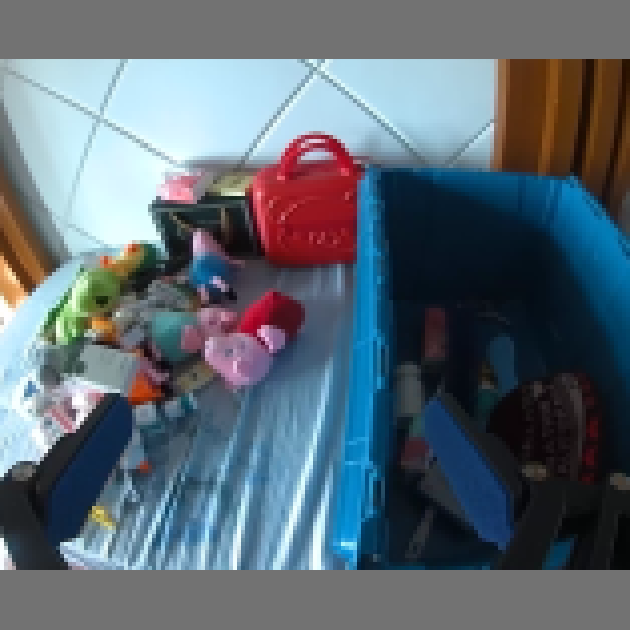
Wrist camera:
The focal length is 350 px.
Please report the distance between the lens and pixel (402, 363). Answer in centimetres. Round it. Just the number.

63

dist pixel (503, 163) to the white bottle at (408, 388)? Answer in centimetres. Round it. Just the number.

61

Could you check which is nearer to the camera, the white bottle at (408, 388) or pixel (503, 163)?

white bottle at (408, 388)

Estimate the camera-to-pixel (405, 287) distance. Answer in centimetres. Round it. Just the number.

71

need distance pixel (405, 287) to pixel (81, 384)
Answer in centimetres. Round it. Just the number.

66

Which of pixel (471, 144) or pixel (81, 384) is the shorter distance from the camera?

pixel (81, 384)

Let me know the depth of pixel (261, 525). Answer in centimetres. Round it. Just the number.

46

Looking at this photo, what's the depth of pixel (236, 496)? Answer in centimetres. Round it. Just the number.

49

